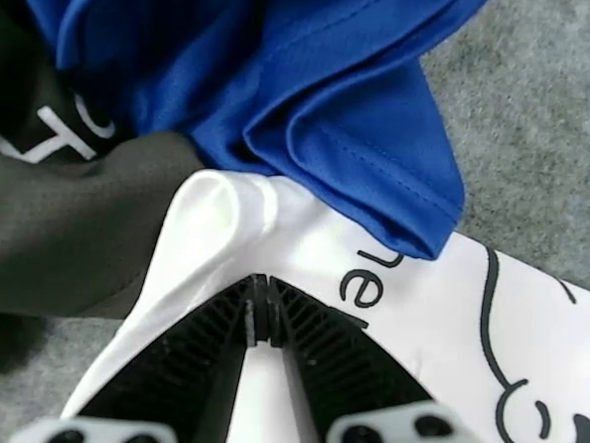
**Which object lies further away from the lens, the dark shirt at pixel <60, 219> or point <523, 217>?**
point <523, 217>

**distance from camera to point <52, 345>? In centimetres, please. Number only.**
13.2

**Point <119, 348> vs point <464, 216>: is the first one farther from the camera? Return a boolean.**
False

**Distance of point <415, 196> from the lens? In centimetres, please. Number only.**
12.9

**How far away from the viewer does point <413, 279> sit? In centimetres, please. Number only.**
13.5

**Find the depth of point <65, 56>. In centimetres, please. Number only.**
9.4

